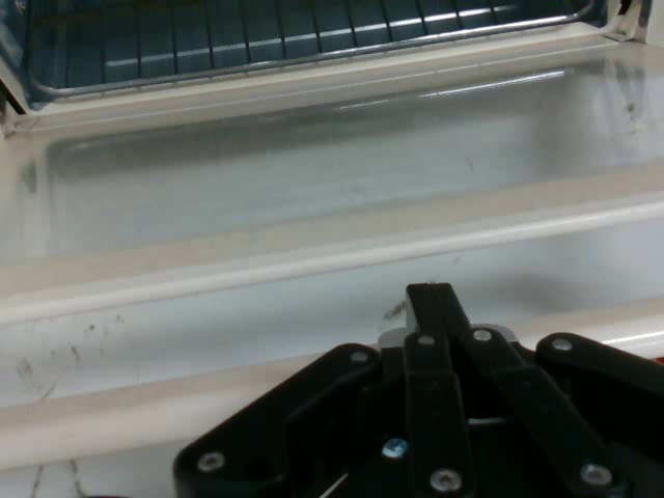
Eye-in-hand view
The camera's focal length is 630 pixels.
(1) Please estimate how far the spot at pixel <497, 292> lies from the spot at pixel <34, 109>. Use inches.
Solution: Roughly 12.7 inches.
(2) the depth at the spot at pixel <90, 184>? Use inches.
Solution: Roughly 17.3 inches.
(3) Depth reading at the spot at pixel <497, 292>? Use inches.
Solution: Roughly 15.5 inches.
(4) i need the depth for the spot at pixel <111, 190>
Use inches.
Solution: Roughly 17.2 inches.
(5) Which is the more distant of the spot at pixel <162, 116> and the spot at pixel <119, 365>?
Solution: The spot at pixel <162, 116>.
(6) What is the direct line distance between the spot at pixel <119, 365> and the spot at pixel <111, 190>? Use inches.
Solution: Roughly 5.0 inches.
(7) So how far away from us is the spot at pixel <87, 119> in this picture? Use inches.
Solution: Roughly 17.1 inches.
